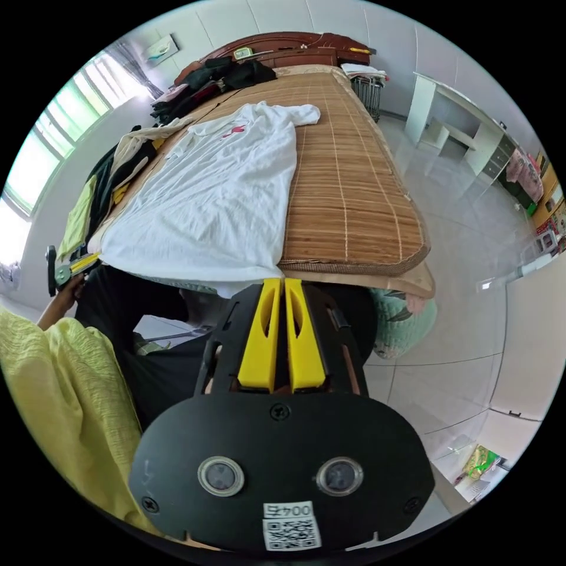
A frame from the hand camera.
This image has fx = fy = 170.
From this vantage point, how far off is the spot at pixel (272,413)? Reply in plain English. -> Along the camera's viewing axis, the spot at pixel (272,413) is 1.8 in out.
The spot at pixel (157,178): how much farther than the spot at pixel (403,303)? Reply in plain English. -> The depth of the spot at pixel (157,178) exceeds that of the spot at pixel (403,303) by 6.8 in.
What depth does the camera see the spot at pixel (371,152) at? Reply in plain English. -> The depth of the spot at pixel (371,152) is 9.3 in.
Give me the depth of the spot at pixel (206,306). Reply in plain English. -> Relative to the camera, the spot at pixel (206,306) sits at a depth of 32.6 in.
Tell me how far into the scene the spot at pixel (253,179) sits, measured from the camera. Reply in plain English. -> The distance from the camera to the spot at pixel (253,179) comes out to 9.2 in.
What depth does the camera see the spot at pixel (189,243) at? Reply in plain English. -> The distance from the camera to the spot at pixel (189,243) is 8.3 in.
